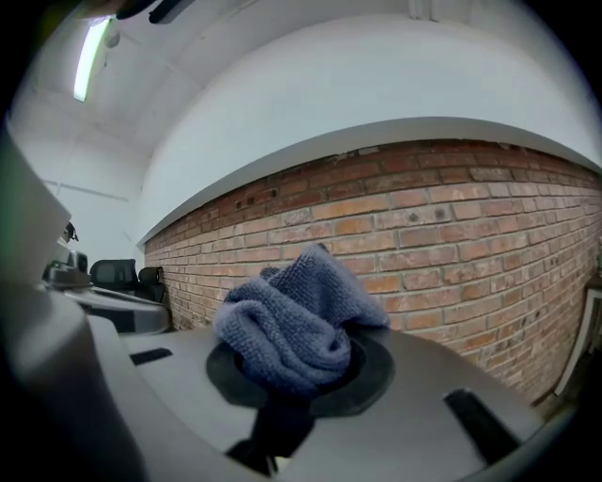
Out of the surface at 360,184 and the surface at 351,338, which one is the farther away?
the surface at 360,184
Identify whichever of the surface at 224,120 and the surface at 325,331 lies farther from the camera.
the surface at 224,120
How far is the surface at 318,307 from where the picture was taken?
2.9 inches
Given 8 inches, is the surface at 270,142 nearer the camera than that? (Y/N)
N
